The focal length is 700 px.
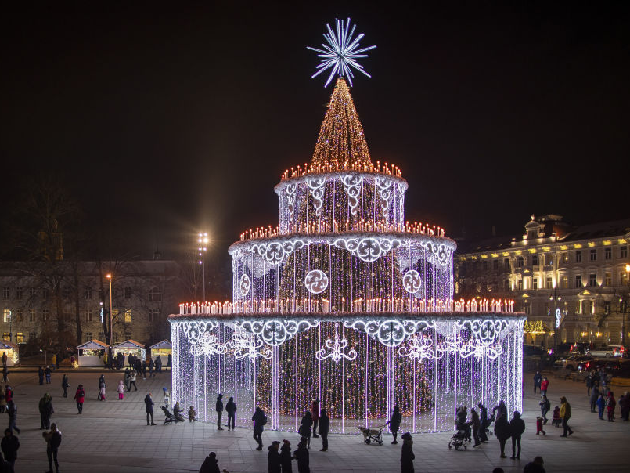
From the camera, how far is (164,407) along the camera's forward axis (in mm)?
24209

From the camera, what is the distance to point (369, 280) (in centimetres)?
2401

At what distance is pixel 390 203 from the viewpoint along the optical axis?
25.8 m

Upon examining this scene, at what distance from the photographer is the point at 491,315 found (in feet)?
73.8

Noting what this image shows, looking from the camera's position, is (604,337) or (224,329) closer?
(224,329)

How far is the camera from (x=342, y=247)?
2351 centimetres

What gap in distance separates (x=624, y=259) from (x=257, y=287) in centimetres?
5409

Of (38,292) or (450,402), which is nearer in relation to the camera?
(450,402)

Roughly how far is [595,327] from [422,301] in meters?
54.5

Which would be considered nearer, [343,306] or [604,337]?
[343,306]

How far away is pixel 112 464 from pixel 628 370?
3683 centimetres

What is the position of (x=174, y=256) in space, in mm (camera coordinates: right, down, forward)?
(-15444, 2187, 76184)

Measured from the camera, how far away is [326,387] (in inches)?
896

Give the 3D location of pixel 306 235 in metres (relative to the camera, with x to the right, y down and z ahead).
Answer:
(-0.29, -0.04, 23.21)

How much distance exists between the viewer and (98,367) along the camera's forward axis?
5038 cm

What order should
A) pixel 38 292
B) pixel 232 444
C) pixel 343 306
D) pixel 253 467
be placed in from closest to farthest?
pixel 253 467, pixel 232 444, pixel 343 306, pixel 38 292

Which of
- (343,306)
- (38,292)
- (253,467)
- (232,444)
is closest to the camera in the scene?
(253,467)

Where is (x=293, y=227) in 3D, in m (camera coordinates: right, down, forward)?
(-0.79, -0.32, 24.97)

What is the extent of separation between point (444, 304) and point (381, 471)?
769 centimetres

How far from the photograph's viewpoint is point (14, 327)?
71572mm

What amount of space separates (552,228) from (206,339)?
6152 cm

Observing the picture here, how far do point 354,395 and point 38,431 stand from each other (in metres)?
10.5

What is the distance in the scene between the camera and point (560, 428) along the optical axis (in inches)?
944
